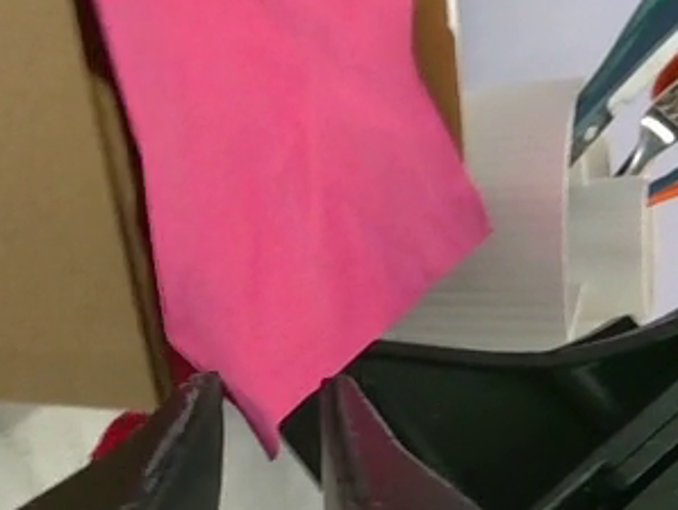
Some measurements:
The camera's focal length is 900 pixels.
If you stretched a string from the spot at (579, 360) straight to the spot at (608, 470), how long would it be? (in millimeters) Around 25 millimetres.
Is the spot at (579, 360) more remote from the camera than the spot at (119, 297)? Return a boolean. True
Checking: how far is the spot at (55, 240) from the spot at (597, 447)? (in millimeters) Roughly 129 millimetres in a straight line.
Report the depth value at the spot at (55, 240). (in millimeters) I'd say 154 millimetres.
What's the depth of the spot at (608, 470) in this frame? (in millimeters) About 197 millimetres from the camera.
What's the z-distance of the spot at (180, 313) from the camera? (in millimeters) It's roughly 157 millimetres from the lens.
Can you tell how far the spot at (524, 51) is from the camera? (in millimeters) That's 615 millimetres.
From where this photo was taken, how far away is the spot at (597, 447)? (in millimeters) About 207 millimetres from the camera.
